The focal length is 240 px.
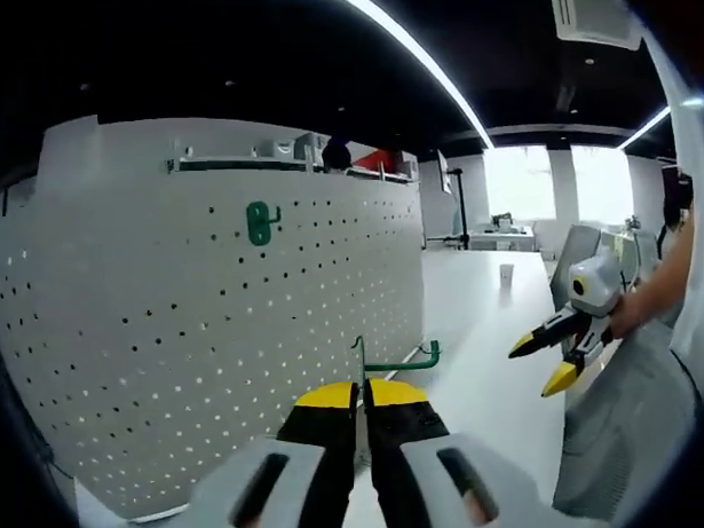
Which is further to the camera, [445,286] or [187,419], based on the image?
[445,286]

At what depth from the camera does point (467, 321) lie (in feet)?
2.11

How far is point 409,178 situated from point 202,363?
15.789 ft

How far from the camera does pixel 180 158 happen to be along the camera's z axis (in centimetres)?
154.9

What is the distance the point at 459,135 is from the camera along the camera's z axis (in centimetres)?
429.2

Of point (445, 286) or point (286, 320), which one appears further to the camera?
point (445, 286)

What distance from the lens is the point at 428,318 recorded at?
0.70m

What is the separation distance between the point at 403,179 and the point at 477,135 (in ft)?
7.01

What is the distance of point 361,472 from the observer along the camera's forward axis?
0.23m

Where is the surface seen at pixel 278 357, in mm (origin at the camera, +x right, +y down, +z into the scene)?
(-85, 108, 257)

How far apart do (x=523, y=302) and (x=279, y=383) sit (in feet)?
2.67

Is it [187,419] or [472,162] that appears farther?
[472,162]

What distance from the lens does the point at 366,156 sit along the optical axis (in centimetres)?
426.4

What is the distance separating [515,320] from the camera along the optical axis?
58.5 centimetres

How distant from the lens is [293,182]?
263mm

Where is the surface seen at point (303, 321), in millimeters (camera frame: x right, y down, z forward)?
(-59, 69, 286)

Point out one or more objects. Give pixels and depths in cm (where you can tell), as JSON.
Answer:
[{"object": "green hook", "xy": [395, 367]}, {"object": "pegboard", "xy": [216, 331], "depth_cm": 20.2}]

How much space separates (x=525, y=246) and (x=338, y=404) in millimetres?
3906
